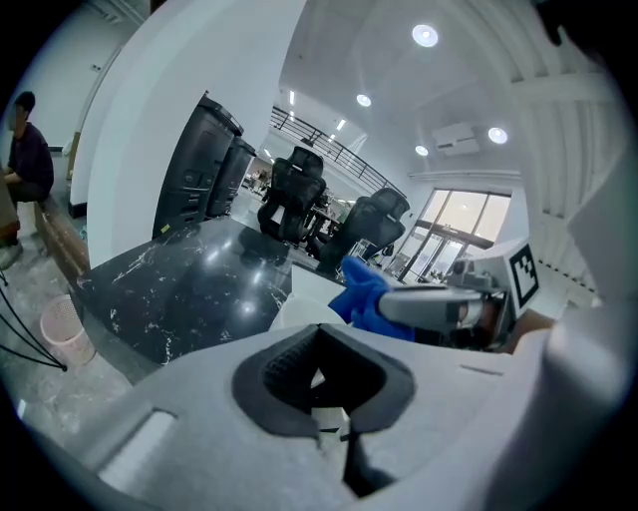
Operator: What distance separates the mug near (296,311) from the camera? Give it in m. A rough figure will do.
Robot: 0.15 m
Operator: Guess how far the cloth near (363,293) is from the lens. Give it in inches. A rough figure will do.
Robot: 6 in
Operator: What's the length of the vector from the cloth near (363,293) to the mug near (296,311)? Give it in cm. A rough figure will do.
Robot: 7 cm
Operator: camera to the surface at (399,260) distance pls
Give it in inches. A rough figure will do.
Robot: 224 in
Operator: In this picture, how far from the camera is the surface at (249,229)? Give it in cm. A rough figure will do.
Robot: 49 cm
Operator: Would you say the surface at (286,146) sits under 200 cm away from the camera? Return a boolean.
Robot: False
